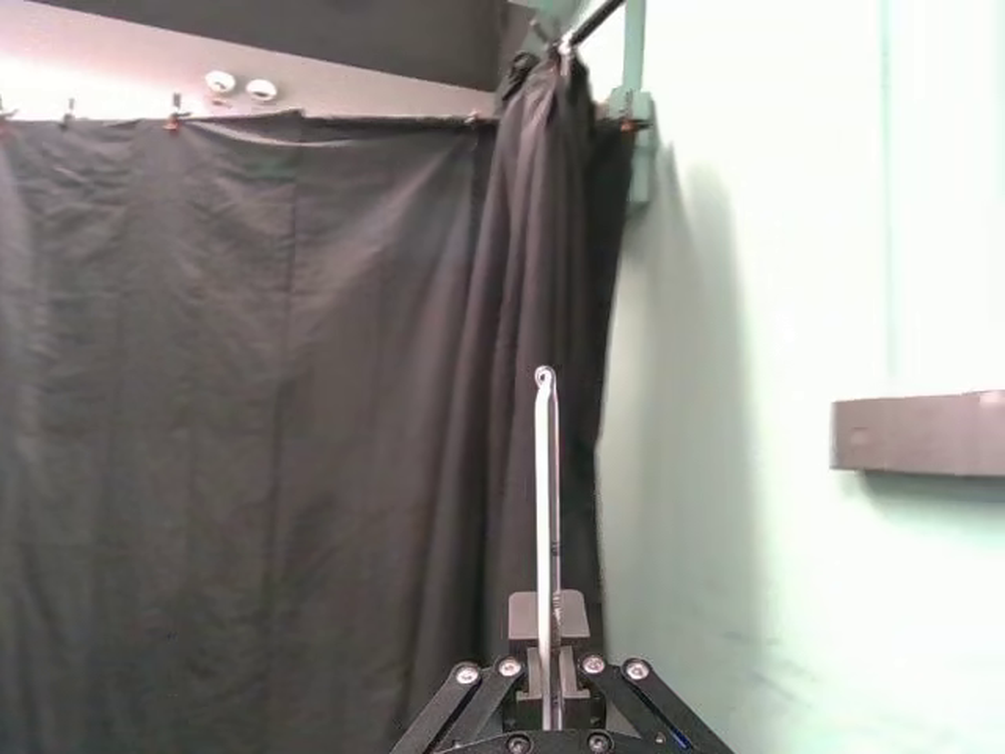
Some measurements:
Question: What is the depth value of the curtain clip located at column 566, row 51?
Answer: 114.4 centimeters.

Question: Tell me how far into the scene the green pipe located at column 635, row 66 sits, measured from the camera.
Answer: 133.8 centimeters.

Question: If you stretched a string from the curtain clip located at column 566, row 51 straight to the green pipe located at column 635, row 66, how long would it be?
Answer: 26.7 centimeters.

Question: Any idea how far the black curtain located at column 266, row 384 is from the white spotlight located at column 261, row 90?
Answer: 115.0 centimeters.

